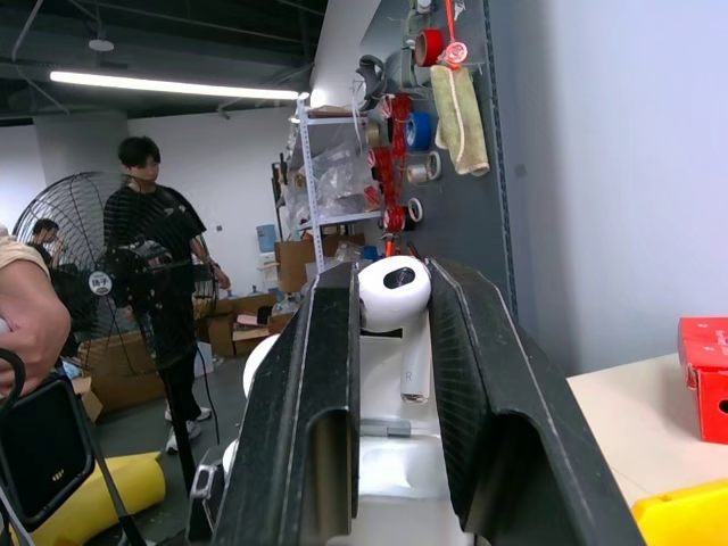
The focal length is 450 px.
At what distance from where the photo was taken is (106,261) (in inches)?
41.94

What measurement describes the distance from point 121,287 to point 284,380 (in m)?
1.179

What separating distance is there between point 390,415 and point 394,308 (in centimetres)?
3.1

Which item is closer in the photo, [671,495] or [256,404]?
[256,404]

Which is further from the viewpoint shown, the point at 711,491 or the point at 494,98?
the point at 494,98

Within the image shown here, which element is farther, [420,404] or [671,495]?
[671,495]

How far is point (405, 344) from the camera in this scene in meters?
0.097

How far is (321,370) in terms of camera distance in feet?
0.202

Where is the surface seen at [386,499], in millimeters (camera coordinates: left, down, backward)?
(-5, 47, -90)

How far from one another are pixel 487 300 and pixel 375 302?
0.92 inches

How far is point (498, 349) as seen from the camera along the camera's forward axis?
0.208 feet

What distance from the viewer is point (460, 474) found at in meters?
0.065

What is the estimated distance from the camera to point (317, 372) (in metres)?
0.061

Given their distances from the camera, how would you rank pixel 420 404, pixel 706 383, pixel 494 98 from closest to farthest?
1. pixel 420 404
2. pixel 706 383
3. pixel 494 98

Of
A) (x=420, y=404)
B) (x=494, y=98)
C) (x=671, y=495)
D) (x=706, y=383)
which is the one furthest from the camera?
(x=494, y=98)

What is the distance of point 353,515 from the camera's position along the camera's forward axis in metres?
0.066

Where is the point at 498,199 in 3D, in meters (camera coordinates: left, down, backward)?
(-0.310, -0.152, -1.010)

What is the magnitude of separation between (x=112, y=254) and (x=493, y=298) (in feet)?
3.864

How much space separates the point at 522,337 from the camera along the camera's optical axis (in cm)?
6.6

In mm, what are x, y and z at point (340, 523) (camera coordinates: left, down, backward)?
(3, 37, -63)

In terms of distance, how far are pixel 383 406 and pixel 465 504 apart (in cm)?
4.0

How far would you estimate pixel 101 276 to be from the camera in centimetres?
106.0
